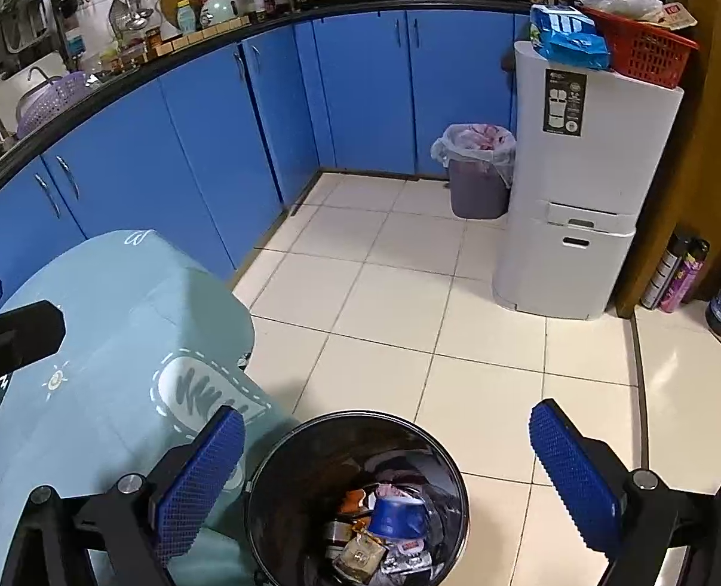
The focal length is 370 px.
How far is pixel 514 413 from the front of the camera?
788mm

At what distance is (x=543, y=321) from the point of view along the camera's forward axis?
3.132 ft

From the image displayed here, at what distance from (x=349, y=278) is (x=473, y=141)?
0.638 meters

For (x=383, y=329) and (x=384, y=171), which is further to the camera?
(x=384, y=171)

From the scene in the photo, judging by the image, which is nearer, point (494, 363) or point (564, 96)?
point (564, 96)

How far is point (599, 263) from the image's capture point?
0.783m

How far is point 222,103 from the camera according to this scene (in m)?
0.965

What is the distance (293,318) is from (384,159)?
830 millimetres

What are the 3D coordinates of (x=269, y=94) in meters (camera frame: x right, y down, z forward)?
(-0.334, -0.707, 1.150)

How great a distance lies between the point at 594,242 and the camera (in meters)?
0.748

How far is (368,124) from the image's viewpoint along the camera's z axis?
1411 millimetres

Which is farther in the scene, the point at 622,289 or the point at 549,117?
the point at 622,289

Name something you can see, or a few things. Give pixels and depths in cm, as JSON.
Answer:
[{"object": "bin", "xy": [274, 542], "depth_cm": 34.3}, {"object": "blue cup", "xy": [396, 515], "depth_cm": 42.7}]

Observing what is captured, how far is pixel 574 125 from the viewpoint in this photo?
1.865 ft

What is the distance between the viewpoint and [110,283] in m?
0.371

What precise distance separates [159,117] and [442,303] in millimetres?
948

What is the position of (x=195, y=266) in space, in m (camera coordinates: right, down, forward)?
(-0.186, -0.030, 0.384)

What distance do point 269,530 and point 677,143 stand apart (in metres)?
1.017
